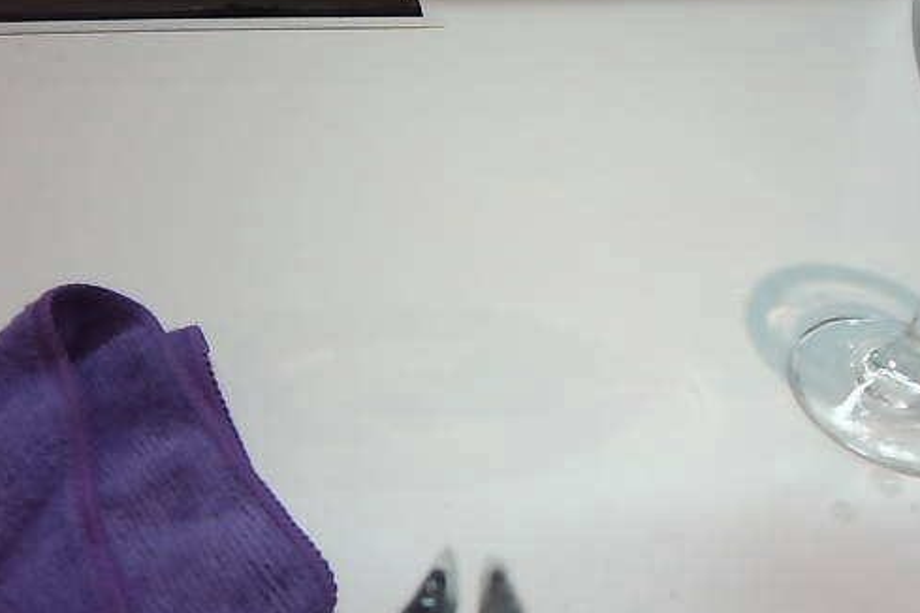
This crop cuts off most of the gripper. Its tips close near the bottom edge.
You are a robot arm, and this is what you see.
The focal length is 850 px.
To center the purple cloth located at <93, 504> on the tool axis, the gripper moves 113 mm left and 88 mm down.
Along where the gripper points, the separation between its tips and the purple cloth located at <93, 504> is 102 mm.
